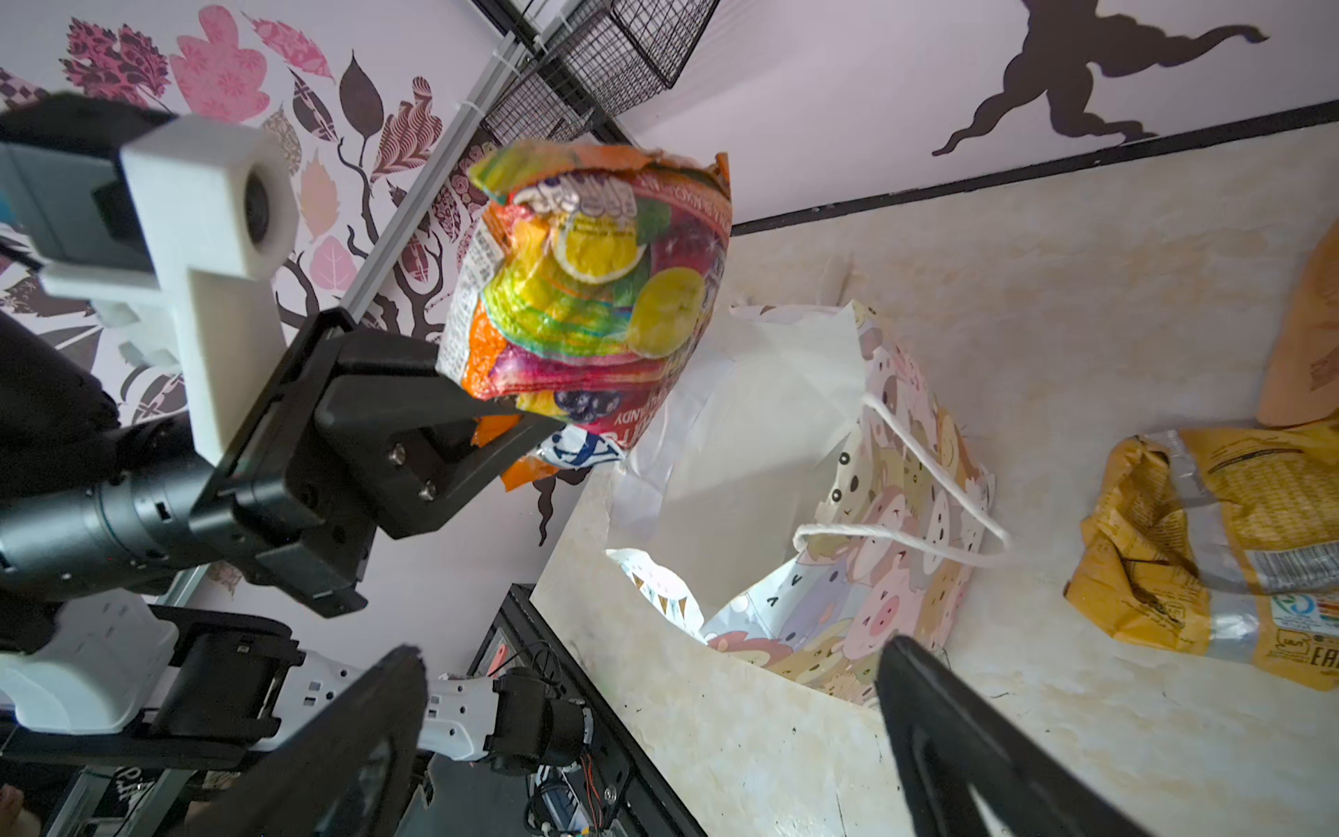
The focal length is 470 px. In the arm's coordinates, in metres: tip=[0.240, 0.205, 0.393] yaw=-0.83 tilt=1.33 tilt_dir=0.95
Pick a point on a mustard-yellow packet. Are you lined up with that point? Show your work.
Mustard-yellow packet: at (1206, 570)
Where the gripper would land if lowered vertically: (1043, 816)
Error right in the image: about 0.143 m
Error up in the image: about 0.093 m
Image right, in the arm's axes = (cos(yaw), sin(yaw)) = (cos(-0.83), sin(-0.83)) = (0.675, -0.738)
Image up, in the arm's axes = (-sin(yaw), cos(yaw)) = (0.738, 0.675)
Move = error right * image right + error up * image up = 0.143 * (0.675, -0.738) + 0.093 * (0.738, 0.675) = (0.165, -0.043) m
Goal = tip + move = (0.240, 0.205) + (0.165, -0.043) = (0.405, 0.162) m
Length of the move = sqrt(0.165^2 + (-0.043)^2) = 0.171 m
Lined up (within 0.02 m)? 0.171 >= 0.02, so no
